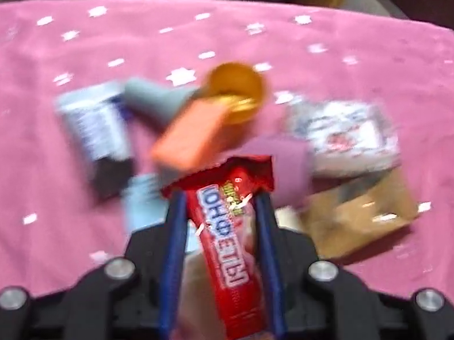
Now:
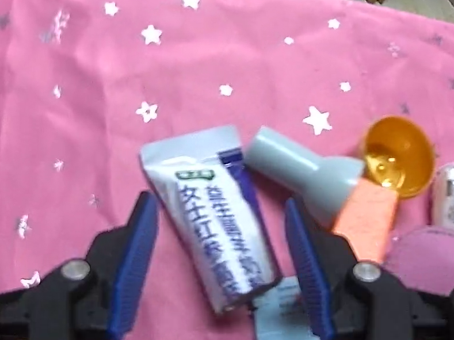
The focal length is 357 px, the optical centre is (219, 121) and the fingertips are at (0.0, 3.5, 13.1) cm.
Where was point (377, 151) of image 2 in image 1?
[225, 89]
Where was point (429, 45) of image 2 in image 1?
[293, 23]
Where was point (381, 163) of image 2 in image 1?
[233, 101]
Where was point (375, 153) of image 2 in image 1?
[225, 93]
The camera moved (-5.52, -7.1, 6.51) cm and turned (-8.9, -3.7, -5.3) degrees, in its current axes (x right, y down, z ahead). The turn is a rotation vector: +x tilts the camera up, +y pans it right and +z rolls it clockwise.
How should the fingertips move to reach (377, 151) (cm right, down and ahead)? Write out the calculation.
Same point in image 1: (225, 89)
Lens distortion: too large to triangulate
Depth by eye: about 16.4 cm
Right of the camera: about 7.8 cm
Down from the camera: about 1.5 cm
From the fingertips = (right, down, depth) - fingertips = (7.8, 1.5, 16.4) - (0.0, 3.5, 13.1) = (7.8, -2.0, 3.3) cm
Between the fingers? no
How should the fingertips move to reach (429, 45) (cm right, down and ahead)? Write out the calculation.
Same point in image 1: (293, 23)
Lens distortion: too large to triangulate
Depth by eye: about 21.9 cm
Right of the camera: about 15.0 cm
Down from the camera: about -5.5 cm
From the fingertips = (right, down, depth) - fingertips = (15.0, -5.5, 21.9) - (0.0, 3.5, 13.1) = (15.0, -9.0, 8.8) cm
Between the fingers? no
